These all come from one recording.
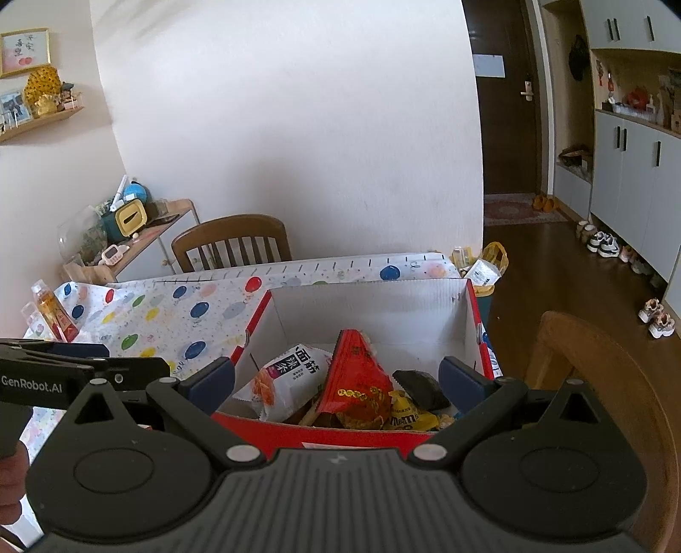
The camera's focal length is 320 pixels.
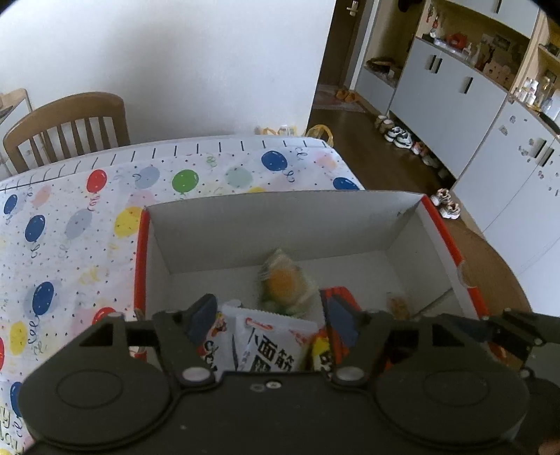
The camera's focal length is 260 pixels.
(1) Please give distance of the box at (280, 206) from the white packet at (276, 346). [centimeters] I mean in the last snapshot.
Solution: 12.0
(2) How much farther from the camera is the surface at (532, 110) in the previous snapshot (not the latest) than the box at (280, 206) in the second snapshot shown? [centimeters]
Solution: 190.2
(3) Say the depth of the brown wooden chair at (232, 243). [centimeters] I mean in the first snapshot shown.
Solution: 109.9
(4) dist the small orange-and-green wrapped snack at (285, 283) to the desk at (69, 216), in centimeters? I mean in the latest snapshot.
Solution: 32.4
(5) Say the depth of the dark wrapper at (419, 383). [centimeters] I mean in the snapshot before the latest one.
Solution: 32.1
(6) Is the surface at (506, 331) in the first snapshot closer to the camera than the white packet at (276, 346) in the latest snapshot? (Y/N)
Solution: N
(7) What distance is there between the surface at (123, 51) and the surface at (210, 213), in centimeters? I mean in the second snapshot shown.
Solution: 94.7
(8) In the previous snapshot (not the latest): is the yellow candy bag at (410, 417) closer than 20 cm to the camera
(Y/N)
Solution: N
